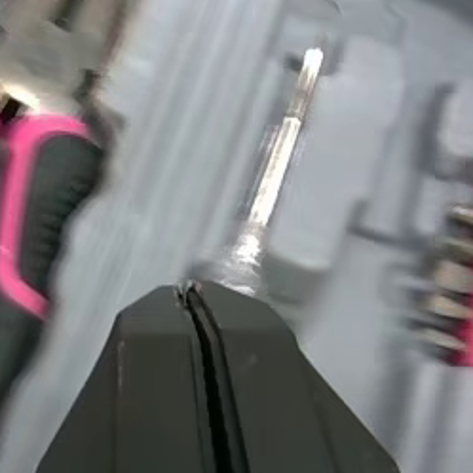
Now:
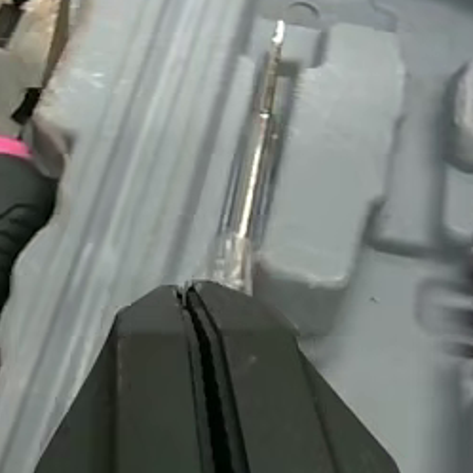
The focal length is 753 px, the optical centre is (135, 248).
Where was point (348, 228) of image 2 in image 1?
[338, 222]
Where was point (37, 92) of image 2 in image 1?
[94, 74]
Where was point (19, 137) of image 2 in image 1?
[78, 115]
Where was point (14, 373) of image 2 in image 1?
[69, 315]
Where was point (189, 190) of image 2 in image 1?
[214, 179]
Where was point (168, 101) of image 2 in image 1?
[204, 96]
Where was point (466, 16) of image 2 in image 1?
[464, 29]
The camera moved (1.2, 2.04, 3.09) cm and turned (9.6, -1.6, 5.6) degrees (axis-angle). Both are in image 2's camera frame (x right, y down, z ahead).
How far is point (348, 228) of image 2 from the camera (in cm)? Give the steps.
Match in image 1: (338, 222)
Lens distortion: small
Corrected for the turn = (338, 222) rotated by (-9.6, 1.6, -5.6) degrees = (365, 328)
Shift in y = 328 − 228 = 100 px
Pixels from centre = 328 − 248 = 80 px
Depth = (focal length × move down − pixels from centre × move ahead) / shift = (753 × 2.04 − 80 × 3.09) / 100 = (1536.12 − 247.2) / 100 = 1288.92 / 100 = 12.9 cm
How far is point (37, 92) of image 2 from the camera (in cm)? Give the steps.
Match in image 1: (94, 74)
Lens distortion: small
Corrected for the turn = (94, 74) rotated by (-9.6, 1.6, -5.6) degrees = (106, 207)
Shift in y = 207 − 92 = 115 px
Pixels from centre = 207 − 248 = -41 px
Depth = (focal length × move down − pixels from centre × move ahead) / shift = (753 × 2.04 − (-41) × 3.09) / 115 = (1536.12 − (-126.69)) / 115 = 1662.81 / 115 = 14.5 cm
